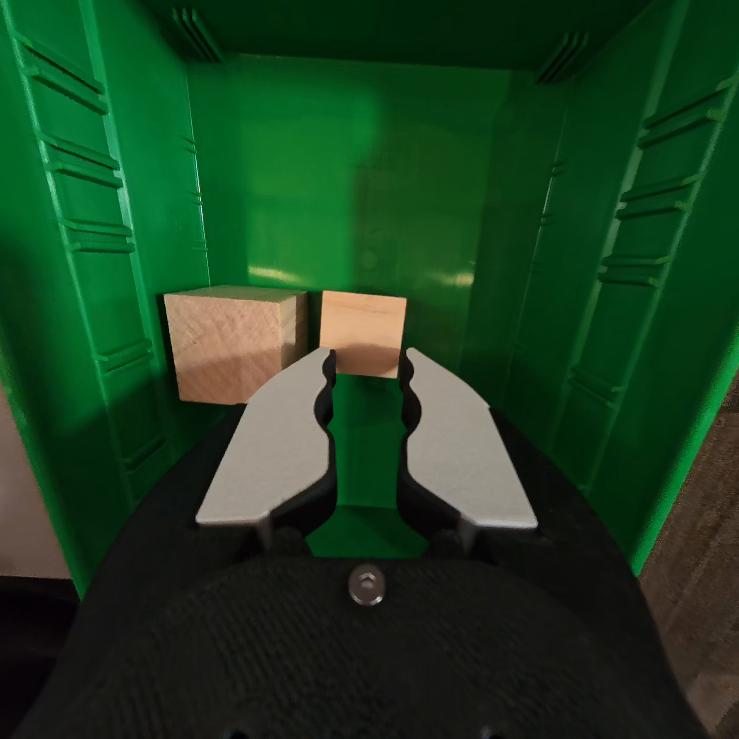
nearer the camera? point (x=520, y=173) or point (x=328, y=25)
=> Point (x=328, y=25)
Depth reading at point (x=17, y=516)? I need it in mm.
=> 244 mm
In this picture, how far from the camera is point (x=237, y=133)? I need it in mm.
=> 154 mm
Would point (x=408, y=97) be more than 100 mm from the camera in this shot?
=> Yes
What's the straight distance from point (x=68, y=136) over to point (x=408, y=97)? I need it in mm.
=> 137 mm
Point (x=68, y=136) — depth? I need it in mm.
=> 101 mm
